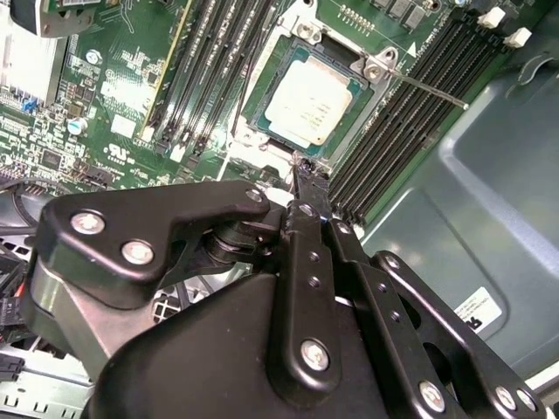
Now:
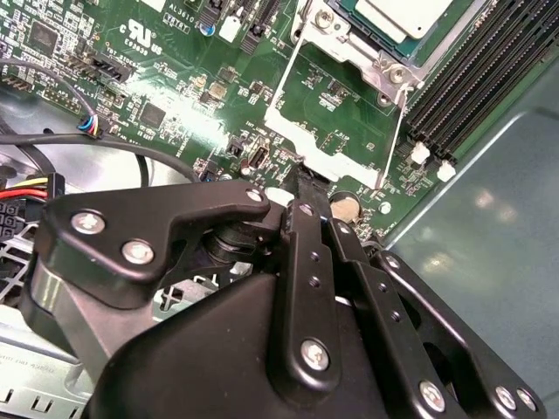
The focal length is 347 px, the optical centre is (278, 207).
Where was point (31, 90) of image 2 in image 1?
[46, 192]
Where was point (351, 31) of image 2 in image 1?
[269, 142]
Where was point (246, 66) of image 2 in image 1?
[197, 167]
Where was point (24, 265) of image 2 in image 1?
hidden
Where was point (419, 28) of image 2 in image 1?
[319, 138]
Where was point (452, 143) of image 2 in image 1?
[363, 209]
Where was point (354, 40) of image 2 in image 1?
[271, 149]
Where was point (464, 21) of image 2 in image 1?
[356, 127]
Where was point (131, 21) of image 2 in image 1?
[111, 145]
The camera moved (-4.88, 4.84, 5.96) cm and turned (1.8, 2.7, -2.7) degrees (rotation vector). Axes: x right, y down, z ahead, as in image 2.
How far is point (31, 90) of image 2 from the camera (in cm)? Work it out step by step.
Match in image 1: (46, 192)
Lens distortion: small
With the camera's turn undone = (46, 192) rotated by (-1.8, -2.7, 2.7) degrees = (23, 191)
Shift in y = 191 - 90 = 101 px
Pixels from centre = 191 - 207 = -16 px
Depth = (focal length * move down - pixels from centre * move ahead) / shift = (347 * 4.84 - (-16) * 5.96) / 101 = (1679.48 - (-95.36)) / 101 = 1774.84 / 101 = 17.6 cm
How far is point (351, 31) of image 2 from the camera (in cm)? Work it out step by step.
Match in image 1: (269, 142)
Lens distortion: small
With the camera's turn undone = (269, 142) rotated by (-1.8, -2.7, 2.7) degrees = (256, 152)
Shift in y = 152 - 31 = 121 px
Pixels from centre = 152 - 207 = -55 px
Depth = (focal length * move down - pixels from centre * move ahead) / shift = (347 * 4.84 - (-55) * 5.96) / 121 = (1679.48 - (-327.8)) / 121 = 2007.28 / 121 = 16.6 cm
